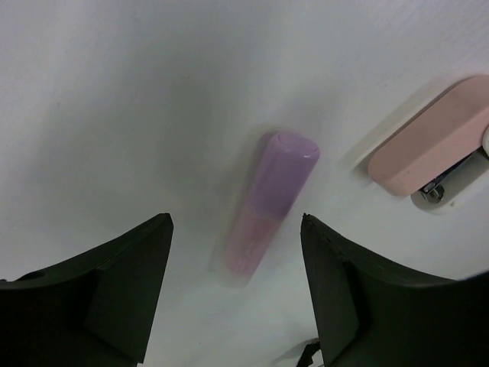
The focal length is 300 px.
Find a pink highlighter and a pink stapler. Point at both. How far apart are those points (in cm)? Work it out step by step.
Pink highlighter: at (269, 207), depth ≈ 14.8 cm
Pink stapler: at (432, 148), depth ≈ 12.5 cm
Difference in the image plane ≈ 7.2 cm
Depth difference = 14.8 − 12.5 = 2.3 cm
Total distance = √(difference in the image plane² + depth difference²) = √(7.2² + 2.3²) = 7.6 cm
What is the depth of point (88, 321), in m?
0.074
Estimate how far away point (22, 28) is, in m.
0.108
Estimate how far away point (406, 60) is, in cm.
12.1
